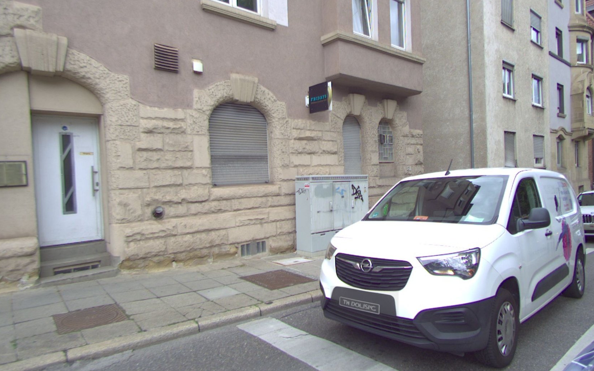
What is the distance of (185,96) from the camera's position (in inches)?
260

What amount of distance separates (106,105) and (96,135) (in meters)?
0.65

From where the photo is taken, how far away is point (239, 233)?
23.6ft

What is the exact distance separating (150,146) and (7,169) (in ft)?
6.52

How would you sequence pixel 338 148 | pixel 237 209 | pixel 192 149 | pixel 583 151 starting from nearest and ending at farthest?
pixel 192 149, pixel 237 209, pixel 338 148, pixel 583 151

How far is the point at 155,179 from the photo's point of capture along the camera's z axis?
6.22 metres

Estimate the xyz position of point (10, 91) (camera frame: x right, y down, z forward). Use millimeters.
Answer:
(-4112, -1295, 5111)

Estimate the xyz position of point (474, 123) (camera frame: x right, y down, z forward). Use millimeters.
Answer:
(7522, -2525, 15137)

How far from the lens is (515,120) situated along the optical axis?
16.7 metres

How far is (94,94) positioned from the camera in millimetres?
5837

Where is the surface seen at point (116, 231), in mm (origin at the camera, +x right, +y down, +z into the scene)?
(-2922, 715, 5751)

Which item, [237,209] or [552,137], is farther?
[552,137]

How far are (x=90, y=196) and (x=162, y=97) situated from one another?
2051 mm

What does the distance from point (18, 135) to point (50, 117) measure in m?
0.70

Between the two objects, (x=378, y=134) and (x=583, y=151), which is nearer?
(x=378, y=134)

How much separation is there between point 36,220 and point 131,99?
7.50ft

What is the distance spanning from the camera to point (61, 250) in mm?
5684

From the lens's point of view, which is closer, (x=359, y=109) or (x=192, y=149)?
(x=192, y=149)

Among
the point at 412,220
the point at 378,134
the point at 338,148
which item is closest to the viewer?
the point at 412,220

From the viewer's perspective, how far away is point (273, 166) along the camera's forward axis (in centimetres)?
803

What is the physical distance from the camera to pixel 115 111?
5.82 metres

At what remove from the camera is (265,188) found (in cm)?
766

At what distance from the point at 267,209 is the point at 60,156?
3.82 meters
